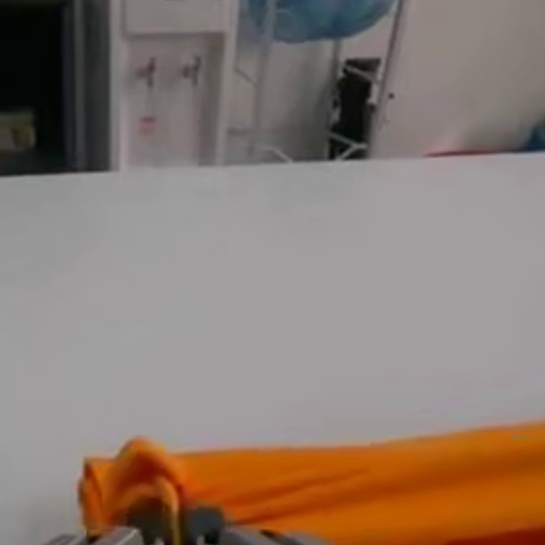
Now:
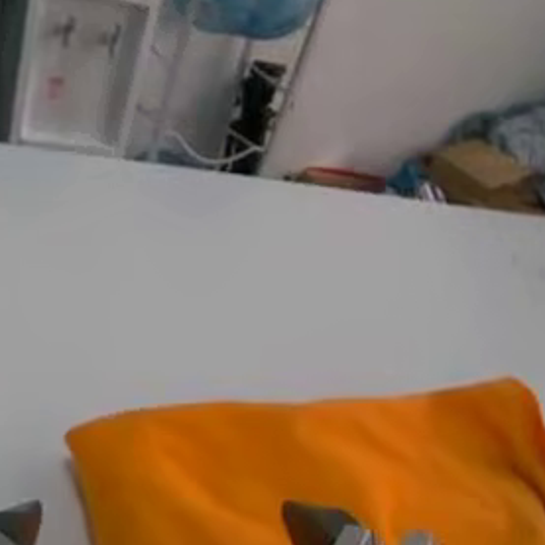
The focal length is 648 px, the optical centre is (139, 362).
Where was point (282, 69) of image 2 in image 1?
[376, 62]
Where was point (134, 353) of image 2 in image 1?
[182, 332]
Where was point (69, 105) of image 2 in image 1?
[162, 140]
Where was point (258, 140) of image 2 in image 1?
[362, 138]
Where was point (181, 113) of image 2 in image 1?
[276, 126]
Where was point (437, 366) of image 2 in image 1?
[520, 310]
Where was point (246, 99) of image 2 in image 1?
[343, 99]
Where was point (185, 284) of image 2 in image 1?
[239, 266]
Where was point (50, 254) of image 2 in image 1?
[106, 259]
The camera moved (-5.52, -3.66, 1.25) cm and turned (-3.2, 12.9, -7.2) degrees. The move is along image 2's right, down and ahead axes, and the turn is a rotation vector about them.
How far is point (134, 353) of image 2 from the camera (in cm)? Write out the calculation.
In image 1: (182, 332)
Lens distortion: small
Without the rotation = (182, 332) rotated by (3.2, -12.9, 7.2) degrees = (41, 292)
Disparity in x = 41 - 134 = -93 px
Pixels from centre = 41 - 139 = -98 px
Depth = (focal length × move right - pixels from centre × move ahead) / disparity = (648 × (-5.52) - (-98) × 1.25) / (-93) = (-3576.96 - (-122.5)) / (-93) = -3454.46 / (-93) = 37.1 cm
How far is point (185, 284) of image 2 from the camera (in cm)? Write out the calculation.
In image 1: (239, 266)
Lens distortion: small
Without the rotation = (239, 266) rotated by (3.2, -12.9, 7.2) degrees = (106, 234)
Disparity in x = 106 - 185 = -79 px
Pixels from centre = 106 - 139 = -33 px
Depth = (focal length × move right - pixels from centre × move ahead) / disparity = (648 × (-5.52) - (-33) × 1.25) / (-79) = (-3576.96 - (-41.25)) / (-79) = -3535.71 / (-79) = 44.8 cm
